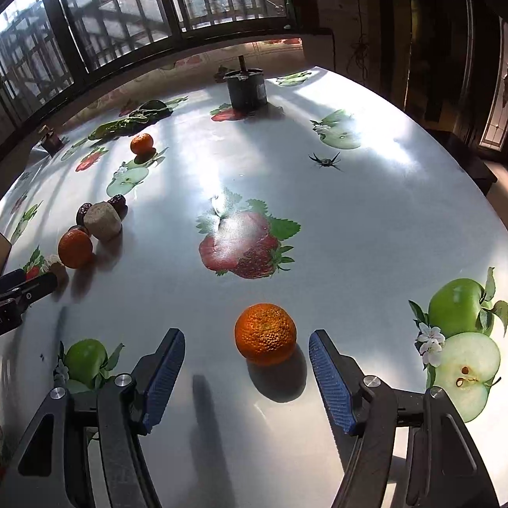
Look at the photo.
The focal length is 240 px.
Split the photo with one vertical cut so the orange at (265, 332) and the beige round chunk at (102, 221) land in different parts: is the orange at (265, 332) in the left or right part?
Answer:
right
From the camera's view, which side of the printed strawberry at (87, 161) should I push, right or left, to slide it away from the orange at (265, 332)?
Answer:
right
